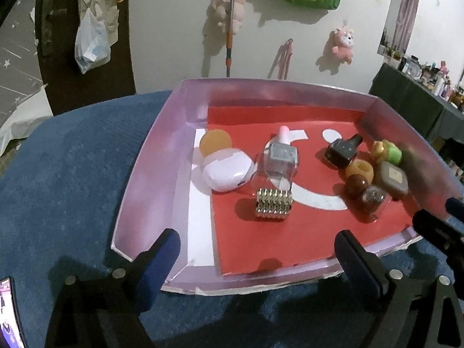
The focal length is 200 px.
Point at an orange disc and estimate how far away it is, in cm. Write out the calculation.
Position in the image: (215, 143)
Endpoints: (199, 146), (229, 135)
Apparent span = √((229 − 199)² + (146 − 135)²) = 32 px
Actual span ≈ 3.5 cm
Depth = focal length × actual span ÷ apparent span = 200 × 3.5 ÷ 32 = 21.9 cm
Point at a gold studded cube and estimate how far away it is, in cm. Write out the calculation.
Position in the image: (274, 203)
Endpoints: (255, 202), (291, 205)
Apparent span = √((291 − 255)² + (205 − 202)²) = 36 px
Actual span ≈ 3.0 cm
Depth = focal length × actual span ÷ apparent span = 200 × 3.0 ÷ 36 = 16.7 cm
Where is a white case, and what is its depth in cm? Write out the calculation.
Position in the image: (227, 170)
Endpoints: (204, 182), (248, 155)
Apparent span = √((248 − 204)² + (182 − 155)²) = 52 px
Actual span ≈ 5.1 cm
Depth = focal length × actual span ÷ apparent span = 200 × 5.1 ÷ 52 = 19.6 cm
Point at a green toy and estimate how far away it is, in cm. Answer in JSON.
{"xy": [388, 151], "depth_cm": 22.1}
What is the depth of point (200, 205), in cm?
18.1
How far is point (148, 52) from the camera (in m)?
0.998
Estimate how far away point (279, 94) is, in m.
0.260
